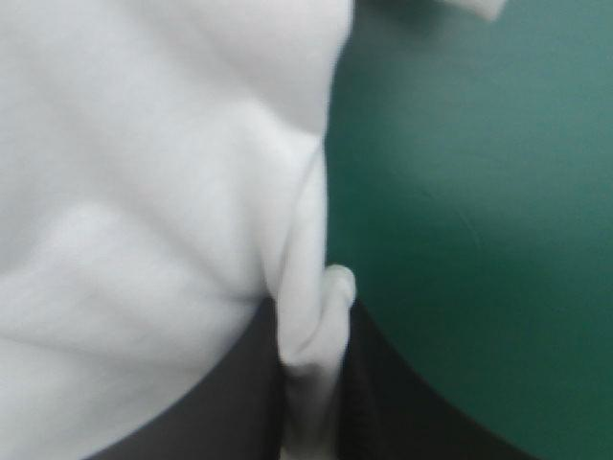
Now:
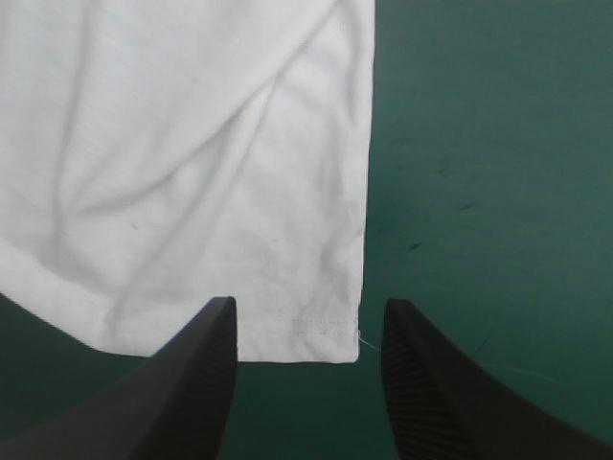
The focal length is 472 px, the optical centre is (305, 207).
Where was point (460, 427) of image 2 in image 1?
on the gripper
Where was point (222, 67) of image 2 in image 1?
out of view
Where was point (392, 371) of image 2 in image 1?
on the gripper
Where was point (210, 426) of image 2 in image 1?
on the gripper
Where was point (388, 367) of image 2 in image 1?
on the gripper
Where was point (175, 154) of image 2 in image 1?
out of view
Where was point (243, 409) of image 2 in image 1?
out of view
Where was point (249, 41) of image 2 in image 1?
out of view
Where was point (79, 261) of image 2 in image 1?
out of view
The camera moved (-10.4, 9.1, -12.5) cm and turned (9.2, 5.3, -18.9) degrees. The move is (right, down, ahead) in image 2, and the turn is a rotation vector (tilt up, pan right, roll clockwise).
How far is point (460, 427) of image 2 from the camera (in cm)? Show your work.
In image 1: it moves with the camera, so can't triangulate
Depth by eye ≈ 6.8 cm
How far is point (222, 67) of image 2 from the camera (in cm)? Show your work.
In image 1: out of view, so can't triangulate
Depth by eye ≈ 22.9 cm
